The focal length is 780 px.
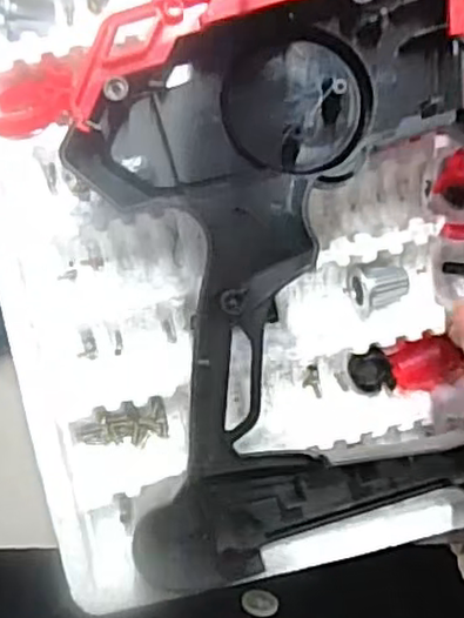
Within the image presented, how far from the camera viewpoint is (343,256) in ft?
0.979

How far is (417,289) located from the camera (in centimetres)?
32.3

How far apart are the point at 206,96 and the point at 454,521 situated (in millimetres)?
179

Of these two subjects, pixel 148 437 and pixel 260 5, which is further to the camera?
pixel 148 437

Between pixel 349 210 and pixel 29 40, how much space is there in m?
0.140

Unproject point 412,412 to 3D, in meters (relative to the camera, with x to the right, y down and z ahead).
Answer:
(0.070, 0.040, 0.309)

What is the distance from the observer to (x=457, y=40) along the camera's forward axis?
26.5cm

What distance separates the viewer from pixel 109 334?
1.013 ft

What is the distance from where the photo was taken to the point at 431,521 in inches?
11.64

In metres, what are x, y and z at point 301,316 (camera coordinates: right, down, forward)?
(0.027, 0.003, 0.313)

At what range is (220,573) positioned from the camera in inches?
10.34

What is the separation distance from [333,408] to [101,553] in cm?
10.4

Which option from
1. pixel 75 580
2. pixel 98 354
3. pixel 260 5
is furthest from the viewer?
pixel 98 354

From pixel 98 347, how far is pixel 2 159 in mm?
82

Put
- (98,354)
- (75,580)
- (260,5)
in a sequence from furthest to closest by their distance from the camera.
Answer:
(98,354) > (75,580) > (260,5)

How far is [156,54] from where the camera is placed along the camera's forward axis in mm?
257

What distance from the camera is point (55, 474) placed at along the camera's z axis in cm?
27.8

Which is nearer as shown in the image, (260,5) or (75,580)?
(260,5)

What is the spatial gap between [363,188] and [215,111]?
7.3 centimetres

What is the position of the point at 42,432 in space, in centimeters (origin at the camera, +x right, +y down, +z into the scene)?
(-6.8, 4.4, 27.7)

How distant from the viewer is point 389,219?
0.320 metres

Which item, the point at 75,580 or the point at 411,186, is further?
the point at 411,186

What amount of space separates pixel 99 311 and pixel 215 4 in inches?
4.89
